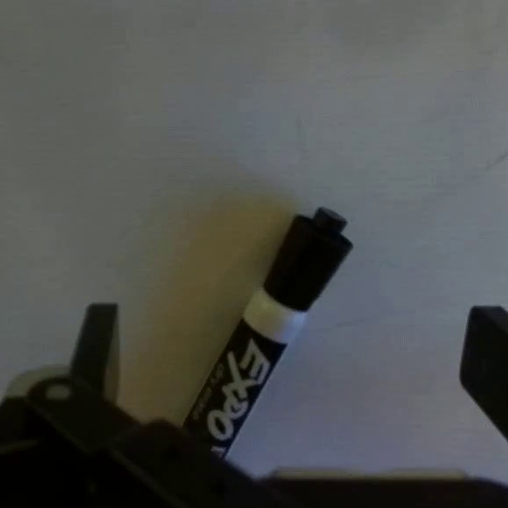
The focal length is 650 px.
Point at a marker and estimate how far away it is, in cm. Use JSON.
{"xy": [314, 246], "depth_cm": 18.4}
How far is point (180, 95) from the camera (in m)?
0.179
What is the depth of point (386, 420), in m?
0.222
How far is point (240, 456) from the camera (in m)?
0.225
